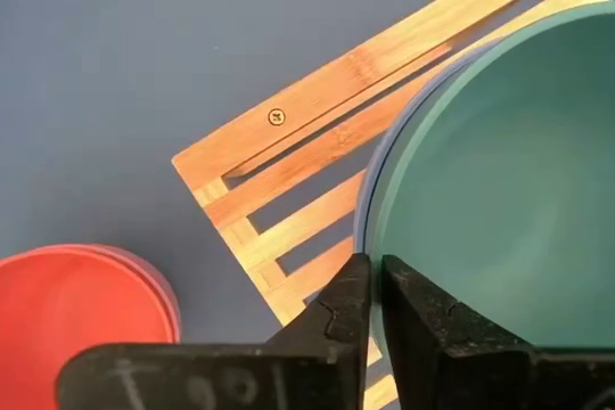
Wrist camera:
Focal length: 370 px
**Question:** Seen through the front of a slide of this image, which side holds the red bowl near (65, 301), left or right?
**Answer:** left

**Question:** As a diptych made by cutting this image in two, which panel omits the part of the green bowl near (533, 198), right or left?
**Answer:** left

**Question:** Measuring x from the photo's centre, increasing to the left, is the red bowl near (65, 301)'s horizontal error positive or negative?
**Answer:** positive

